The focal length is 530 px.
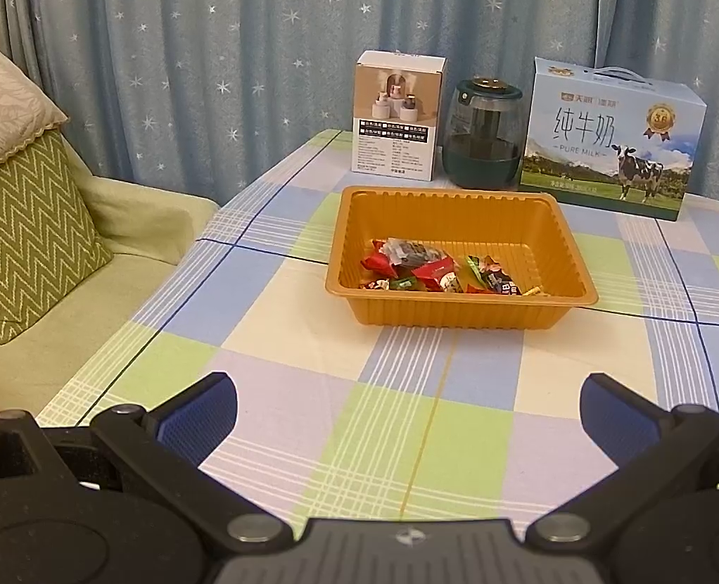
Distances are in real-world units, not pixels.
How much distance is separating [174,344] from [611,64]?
2.808 feet

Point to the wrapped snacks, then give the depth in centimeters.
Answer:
(448,273), 56.1 centimeters

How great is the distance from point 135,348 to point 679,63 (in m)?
0.97

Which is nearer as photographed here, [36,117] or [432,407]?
[432,407]

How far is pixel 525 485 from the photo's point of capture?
0.40 m

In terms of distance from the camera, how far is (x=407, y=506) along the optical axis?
0.39m

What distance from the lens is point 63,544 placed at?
55 mm

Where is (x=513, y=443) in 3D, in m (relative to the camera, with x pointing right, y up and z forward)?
(0.132, -0.135, 0.434)

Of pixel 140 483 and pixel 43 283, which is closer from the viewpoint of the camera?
pixel 140 483

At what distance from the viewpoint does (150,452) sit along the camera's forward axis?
0.08m

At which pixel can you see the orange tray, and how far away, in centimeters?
[459, 315], 53.3 centimeters

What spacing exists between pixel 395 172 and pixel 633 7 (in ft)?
1.82

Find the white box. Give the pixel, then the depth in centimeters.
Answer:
(399, 122), 79.1 centimeters

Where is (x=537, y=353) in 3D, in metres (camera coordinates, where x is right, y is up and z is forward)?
(0.185, -0.066, 0.525)

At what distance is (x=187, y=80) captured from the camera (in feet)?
3.75

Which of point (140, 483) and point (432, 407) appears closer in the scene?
point (140, 483)

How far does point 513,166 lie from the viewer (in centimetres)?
79.0

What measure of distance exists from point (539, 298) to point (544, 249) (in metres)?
0.15

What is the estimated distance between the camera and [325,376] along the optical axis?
0.50m

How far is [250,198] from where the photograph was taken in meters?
0.78
